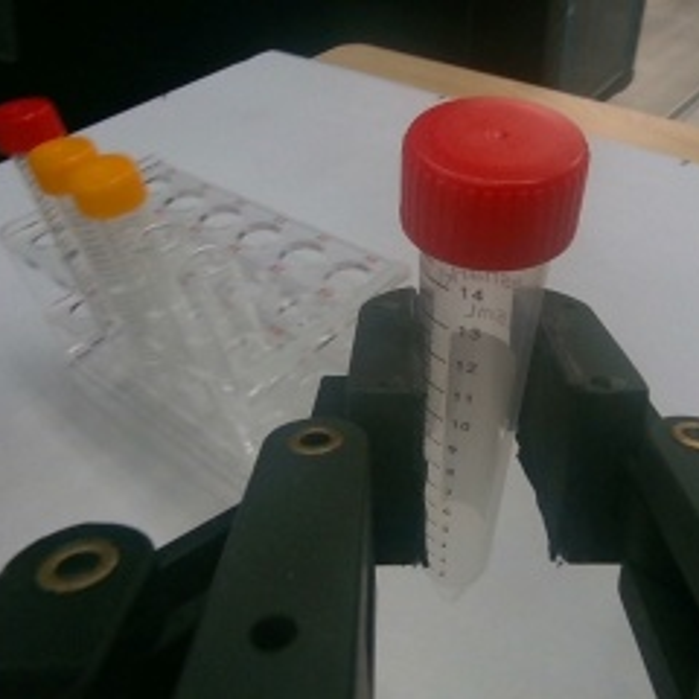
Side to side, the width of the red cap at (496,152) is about 2 centimetres.
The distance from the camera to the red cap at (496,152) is 6 centimetres.
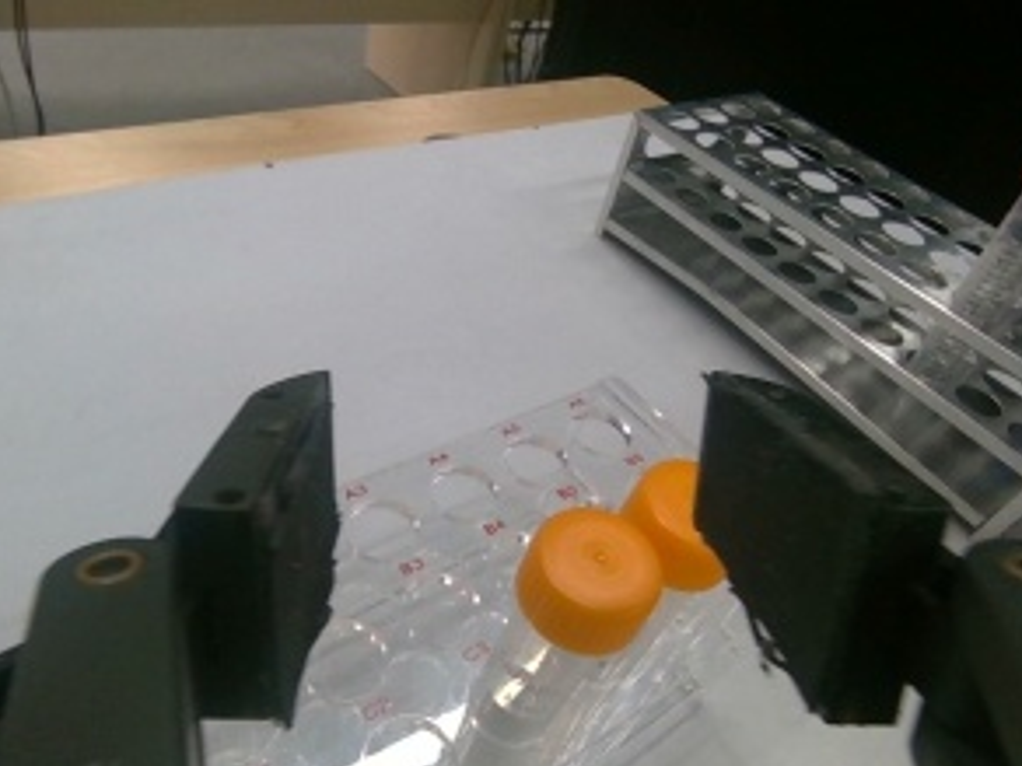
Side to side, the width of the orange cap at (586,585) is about 2 centimetres.
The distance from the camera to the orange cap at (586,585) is 11 centimetres.
